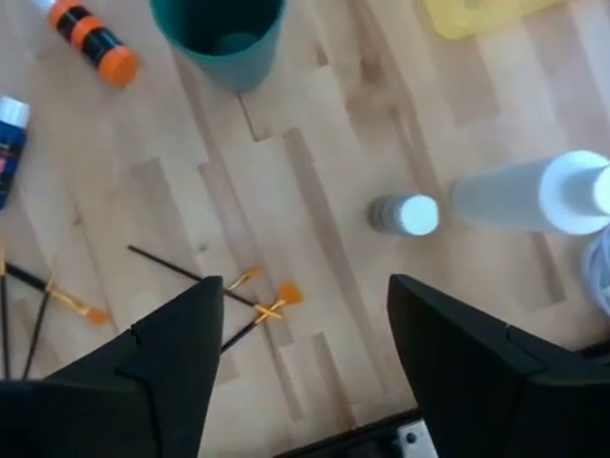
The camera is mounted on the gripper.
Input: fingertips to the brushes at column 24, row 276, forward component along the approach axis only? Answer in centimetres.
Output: 24.2 centimetres
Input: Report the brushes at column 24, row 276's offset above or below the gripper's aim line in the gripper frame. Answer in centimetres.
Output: down 12.2 centimetres
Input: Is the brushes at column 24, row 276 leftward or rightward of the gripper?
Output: left
